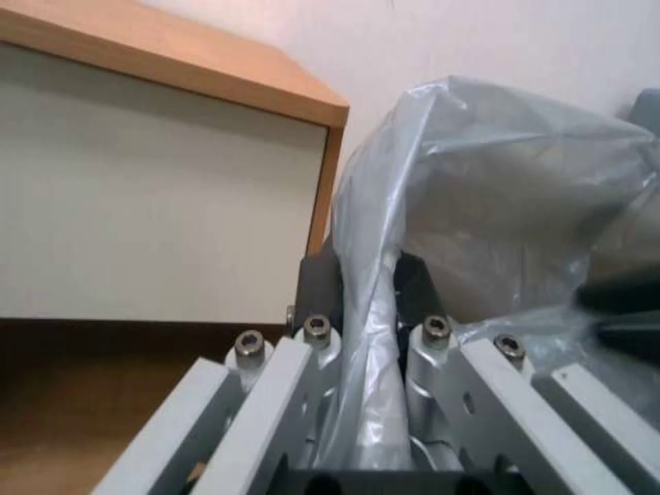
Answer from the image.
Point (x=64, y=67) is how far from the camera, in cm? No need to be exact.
About 19 centimeters

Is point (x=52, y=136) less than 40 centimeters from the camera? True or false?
True

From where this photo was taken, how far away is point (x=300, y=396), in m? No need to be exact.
About 0.08 meters

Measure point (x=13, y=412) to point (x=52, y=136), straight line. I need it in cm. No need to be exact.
About 36 centimeters

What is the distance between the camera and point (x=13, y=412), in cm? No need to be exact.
About 41 centimeters

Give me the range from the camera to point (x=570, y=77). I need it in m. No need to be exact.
About 0.70 meters

